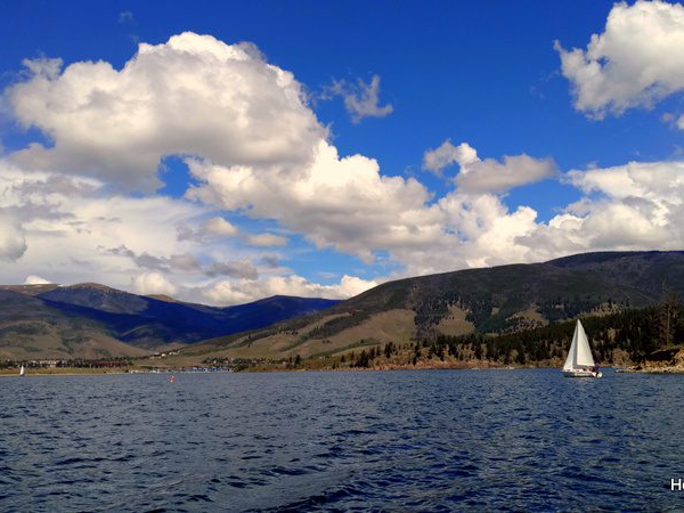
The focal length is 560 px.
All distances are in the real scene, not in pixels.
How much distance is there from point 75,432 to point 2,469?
2426 cm

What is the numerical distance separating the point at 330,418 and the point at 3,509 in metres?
50.2

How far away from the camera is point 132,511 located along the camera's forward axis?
32000 mm

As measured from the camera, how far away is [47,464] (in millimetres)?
47628

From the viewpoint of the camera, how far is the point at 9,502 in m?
34.8

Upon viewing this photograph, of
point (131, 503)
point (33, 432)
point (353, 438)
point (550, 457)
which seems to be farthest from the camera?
point (33, 432)

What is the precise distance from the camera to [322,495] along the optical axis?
34.6 m

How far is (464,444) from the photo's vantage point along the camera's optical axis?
52.8 m

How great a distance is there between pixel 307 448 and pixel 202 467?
1143 cm

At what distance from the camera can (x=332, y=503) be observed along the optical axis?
32.8m

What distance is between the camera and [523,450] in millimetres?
48181

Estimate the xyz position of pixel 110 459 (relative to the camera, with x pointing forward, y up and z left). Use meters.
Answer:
(48.85, -17.71, 20.07)

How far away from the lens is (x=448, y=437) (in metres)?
57.4

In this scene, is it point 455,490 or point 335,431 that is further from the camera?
point 335,431

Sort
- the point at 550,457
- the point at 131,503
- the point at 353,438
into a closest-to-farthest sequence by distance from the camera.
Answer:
the point at 131,503 → the point at 550,457 → the point at 353,438

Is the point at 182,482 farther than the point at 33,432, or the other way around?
the point at 33,432

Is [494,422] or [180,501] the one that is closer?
[180,501]

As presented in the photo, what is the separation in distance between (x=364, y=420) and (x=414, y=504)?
45461 millimetres

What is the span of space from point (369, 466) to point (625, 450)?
2166cm

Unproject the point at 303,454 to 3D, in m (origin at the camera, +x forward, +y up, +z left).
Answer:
(49.64, -17.58, 3.35)

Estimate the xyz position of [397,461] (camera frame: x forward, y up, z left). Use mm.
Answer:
(45416, -16668, -4500)

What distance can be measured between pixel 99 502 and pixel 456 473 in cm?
2360

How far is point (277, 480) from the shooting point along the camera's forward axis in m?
39.3
